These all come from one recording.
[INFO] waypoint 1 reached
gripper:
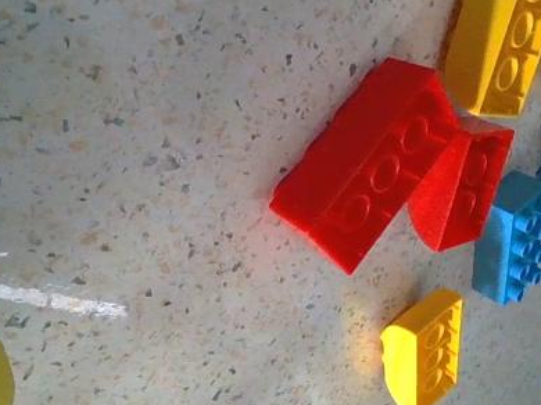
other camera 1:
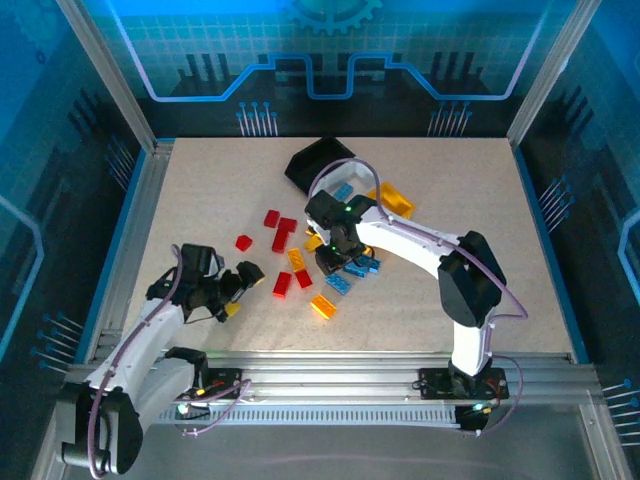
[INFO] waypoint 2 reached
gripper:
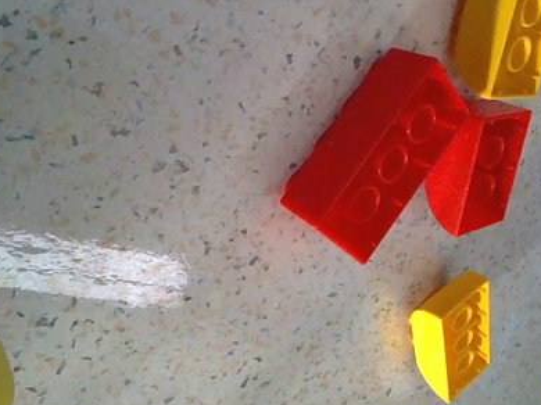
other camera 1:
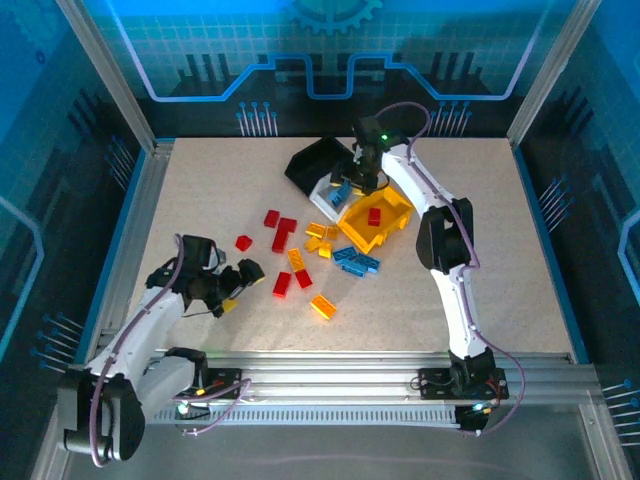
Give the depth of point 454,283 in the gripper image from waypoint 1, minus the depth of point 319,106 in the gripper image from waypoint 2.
0.110 meters.
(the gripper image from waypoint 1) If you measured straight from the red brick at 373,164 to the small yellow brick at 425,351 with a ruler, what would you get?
Roughly 0.115 meters.
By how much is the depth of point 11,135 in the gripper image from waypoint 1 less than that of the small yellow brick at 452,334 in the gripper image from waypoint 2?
0.126 meters.
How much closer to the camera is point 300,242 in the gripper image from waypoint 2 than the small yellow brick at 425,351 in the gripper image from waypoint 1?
0.047 meters.
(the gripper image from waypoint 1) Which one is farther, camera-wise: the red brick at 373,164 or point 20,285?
The red brick at 373,164.
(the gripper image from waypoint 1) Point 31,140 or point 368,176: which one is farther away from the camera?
Point 368,176.
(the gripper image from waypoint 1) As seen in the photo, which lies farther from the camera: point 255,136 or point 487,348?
Point 487,348.
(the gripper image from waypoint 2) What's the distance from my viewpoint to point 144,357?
Roughly 0.175 meters.
